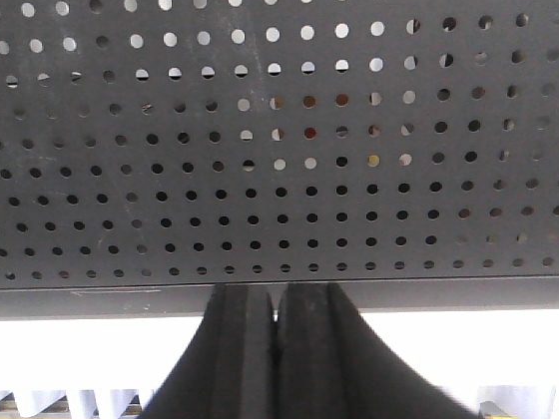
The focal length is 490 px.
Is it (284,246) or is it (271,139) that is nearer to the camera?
(271,139)

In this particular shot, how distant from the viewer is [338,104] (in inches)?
9.50

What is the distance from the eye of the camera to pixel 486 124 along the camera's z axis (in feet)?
0.794

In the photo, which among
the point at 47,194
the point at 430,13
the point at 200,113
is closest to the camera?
the point at 430,13

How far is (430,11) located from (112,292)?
8.95 inches

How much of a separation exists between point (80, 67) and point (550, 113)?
0.226 meters

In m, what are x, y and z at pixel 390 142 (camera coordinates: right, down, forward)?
(0.055, -0.034, 0.247)

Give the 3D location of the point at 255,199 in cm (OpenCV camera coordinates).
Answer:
(-1.3, -0.5, 26.3)

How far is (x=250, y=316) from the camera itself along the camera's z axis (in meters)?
0.098

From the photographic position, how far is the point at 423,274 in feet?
0.925

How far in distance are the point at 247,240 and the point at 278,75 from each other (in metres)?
0.092

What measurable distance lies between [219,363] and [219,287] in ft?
0.089

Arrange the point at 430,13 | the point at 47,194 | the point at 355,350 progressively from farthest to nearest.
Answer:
the point at 47,194 → the point at 430,13 → the point at 355,350

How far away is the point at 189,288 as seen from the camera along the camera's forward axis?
29.0 centimetres

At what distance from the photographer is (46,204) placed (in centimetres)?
27.0

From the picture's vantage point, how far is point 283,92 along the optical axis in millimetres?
237

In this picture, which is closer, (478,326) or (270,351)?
(270,351)

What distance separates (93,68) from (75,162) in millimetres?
51

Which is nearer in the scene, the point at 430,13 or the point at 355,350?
the point at 355,350

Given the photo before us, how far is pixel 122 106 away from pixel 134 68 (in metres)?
0.020

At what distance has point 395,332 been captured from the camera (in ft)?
0.918

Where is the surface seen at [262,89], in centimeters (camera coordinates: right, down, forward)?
(-0.9, -5.8, 23.7)

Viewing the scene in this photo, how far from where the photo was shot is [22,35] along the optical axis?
22.9 centimetres
